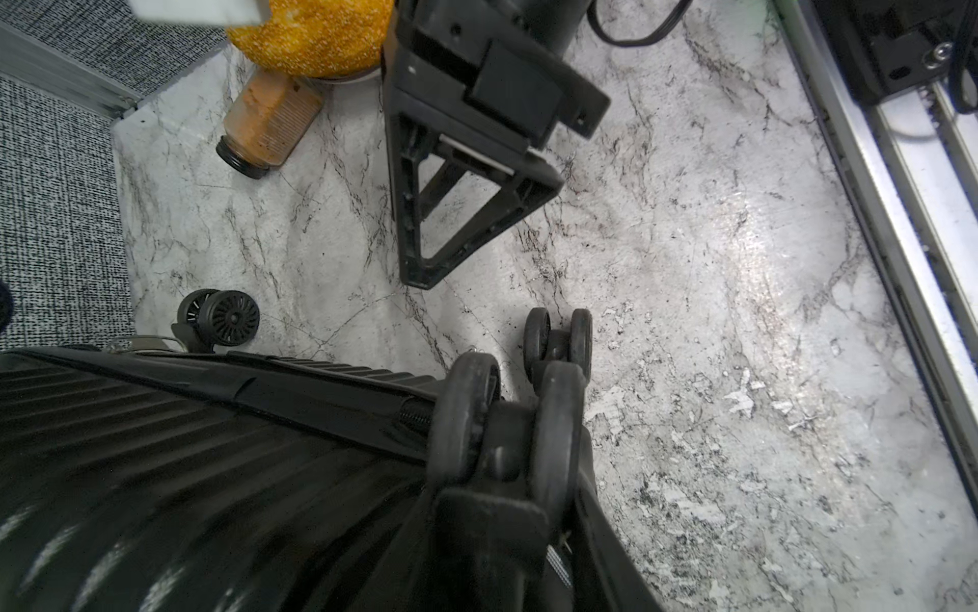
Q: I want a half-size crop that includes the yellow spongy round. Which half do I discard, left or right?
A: right
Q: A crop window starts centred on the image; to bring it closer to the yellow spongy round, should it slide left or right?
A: left
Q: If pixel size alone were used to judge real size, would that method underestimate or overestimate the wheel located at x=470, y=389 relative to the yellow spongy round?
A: overestimate
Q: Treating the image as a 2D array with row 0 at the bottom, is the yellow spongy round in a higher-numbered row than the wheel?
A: yes
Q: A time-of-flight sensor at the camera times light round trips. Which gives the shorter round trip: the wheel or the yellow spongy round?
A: the wheel
